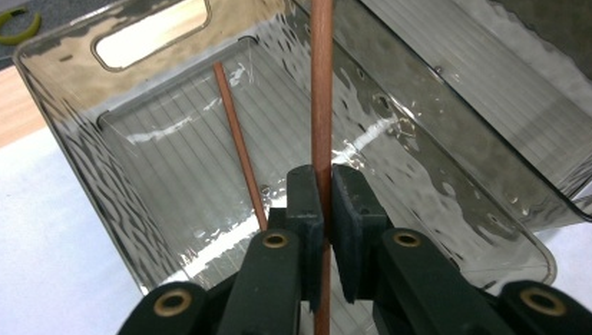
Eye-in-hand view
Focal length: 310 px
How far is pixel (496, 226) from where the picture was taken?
Maybe 0.157m.

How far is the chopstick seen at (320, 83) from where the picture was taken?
Maybe 0.089m.

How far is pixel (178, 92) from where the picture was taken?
Maybe 0.254m.

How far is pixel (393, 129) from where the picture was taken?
Maybe 0.184m.

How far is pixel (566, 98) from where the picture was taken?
Maybe 0.265m.

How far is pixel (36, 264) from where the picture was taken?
Maybe 0.202m.

